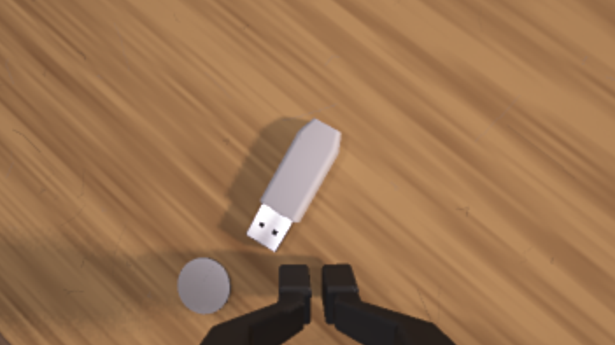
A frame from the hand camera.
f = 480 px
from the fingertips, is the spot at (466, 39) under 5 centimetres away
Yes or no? No
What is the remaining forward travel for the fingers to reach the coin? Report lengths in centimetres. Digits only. 1.2
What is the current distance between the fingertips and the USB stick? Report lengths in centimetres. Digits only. 3.3
